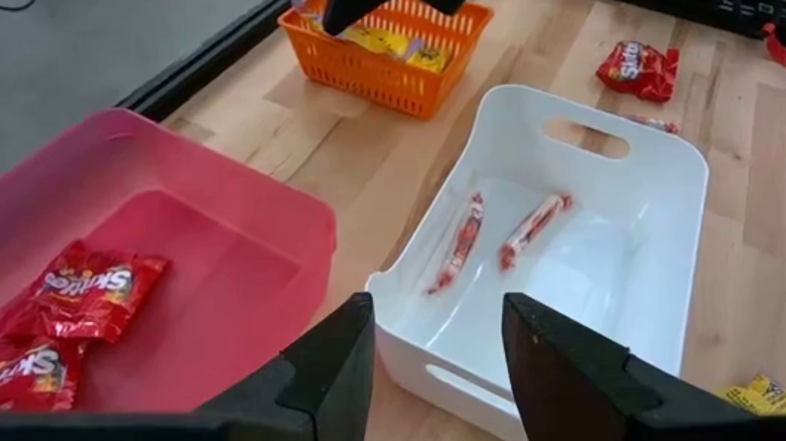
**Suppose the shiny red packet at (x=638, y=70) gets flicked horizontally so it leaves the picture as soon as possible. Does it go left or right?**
Right.

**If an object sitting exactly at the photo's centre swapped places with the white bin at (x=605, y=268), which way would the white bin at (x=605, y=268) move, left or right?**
Left.

